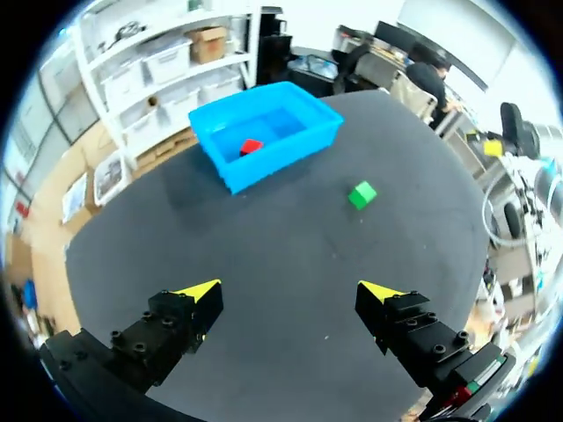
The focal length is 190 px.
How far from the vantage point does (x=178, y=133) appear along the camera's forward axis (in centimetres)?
117.8

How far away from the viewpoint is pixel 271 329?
8.02 inches

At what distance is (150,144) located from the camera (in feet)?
3.39

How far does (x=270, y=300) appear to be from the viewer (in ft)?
0.72

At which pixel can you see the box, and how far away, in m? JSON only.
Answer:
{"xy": [265, 158], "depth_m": 0.255}

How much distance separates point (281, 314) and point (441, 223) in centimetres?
38.4

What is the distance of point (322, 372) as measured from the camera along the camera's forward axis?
18.2 centimetres

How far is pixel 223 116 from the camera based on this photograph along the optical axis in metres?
0.31

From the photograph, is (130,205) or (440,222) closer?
(130,205)

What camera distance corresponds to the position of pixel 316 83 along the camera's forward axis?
938 millimetres

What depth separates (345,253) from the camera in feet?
0.85

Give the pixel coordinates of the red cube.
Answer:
(252, 146)

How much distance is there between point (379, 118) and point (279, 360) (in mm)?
610

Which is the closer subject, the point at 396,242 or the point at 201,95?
the point at 396,242

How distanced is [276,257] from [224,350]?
14.7 cm

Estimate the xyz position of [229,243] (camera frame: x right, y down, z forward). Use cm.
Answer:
(-8.3, 3.8, 24.5)

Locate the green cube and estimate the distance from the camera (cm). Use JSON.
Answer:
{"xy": [361, 196], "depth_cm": 27.8}

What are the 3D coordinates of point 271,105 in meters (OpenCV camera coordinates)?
(-0.040, -0.243, 0.360)

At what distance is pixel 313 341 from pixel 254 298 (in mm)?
98
